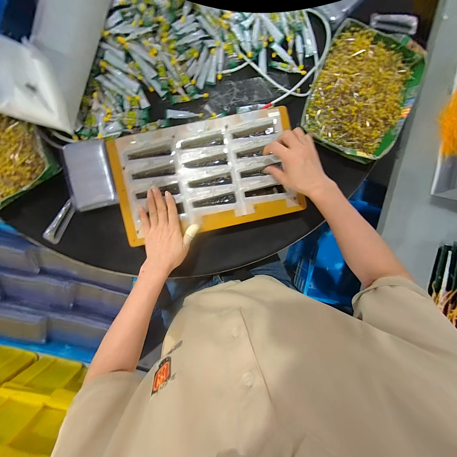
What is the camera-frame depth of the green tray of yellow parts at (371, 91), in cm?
43.2
